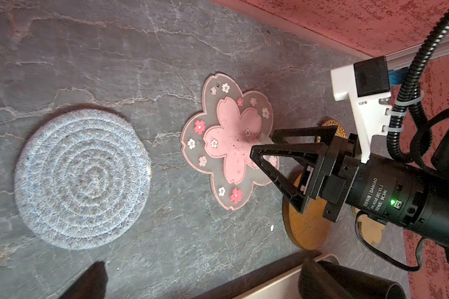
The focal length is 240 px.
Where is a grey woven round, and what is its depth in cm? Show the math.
Location: (83, 164)
Endpoints: (47, 122), (116, 237)
Size in the image = √((116 − 47)² + (237 − 122)²) = 134 px
True size ≈ 10.6 cm
Depth = focal length × true size ÷ size in the image = 240 × 10.6 ÷ 134 = 19.0 cm
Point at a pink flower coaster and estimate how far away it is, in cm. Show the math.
Location: (232, 125)
Endpoints: (211, 188), (257, 91)
Size in the image = √((257 − 211)² + (188 − 91)²) = 107 px
True size ≈ 14.2 cm
Depth = focal length × true size ÷ size in the image = 240 × 14.2 ÷ 107 = 31.9 cm
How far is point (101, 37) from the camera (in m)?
0.225
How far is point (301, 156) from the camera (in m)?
0.235
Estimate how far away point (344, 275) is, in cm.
31.9
